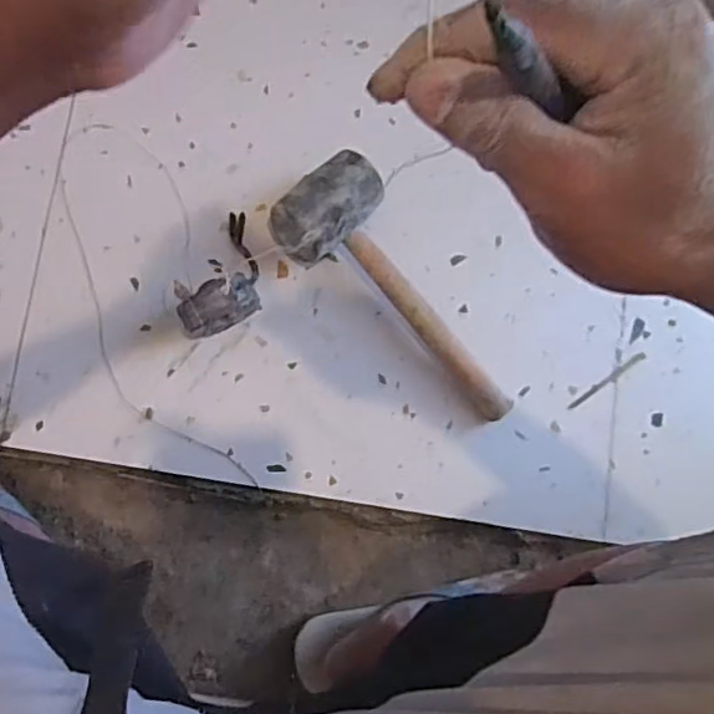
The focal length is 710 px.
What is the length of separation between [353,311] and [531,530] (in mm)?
287

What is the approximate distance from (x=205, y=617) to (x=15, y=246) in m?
0.410

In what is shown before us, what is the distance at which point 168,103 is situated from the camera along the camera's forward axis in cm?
73.5

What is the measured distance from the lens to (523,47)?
0.657 feet

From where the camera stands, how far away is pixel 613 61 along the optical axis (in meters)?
0.217

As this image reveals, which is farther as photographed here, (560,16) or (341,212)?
(341,212)

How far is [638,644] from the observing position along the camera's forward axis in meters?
0.326

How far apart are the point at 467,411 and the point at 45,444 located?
16.60 inches

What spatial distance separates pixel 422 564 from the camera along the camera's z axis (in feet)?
2.362

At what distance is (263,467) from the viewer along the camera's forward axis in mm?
689

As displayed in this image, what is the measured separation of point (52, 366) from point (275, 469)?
24.1 centimetres

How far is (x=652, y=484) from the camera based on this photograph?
2.528 feet

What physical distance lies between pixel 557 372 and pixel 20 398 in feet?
1.789

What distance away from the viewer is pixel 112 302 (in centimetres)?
68.7

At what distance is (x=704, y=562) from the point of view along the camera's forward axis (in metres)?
0.347

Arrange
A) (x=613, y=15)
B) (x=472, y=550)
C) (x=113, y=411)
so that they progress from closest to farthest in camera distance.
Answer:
(x=613, y=15), (x=113, y=411), (x=472, y=550)

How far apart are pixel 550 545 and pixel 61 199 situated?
0.606 meters

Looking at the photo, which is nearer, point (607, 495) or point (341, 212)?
point (341, 212)

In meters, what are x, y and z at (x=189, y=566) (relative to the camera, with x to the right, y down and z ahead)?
(-0.165, 0.207, 0.671)

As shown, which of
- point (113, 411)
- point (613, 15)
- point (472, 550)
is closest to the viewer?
point (613, 15)

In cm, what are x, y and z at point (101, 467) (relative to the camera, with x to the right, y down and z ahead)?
(-25.4, 10.9, 67.3)

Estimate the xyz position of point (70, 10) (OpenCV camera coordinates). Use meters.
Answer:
(-0.068, -0.081, 0.165)
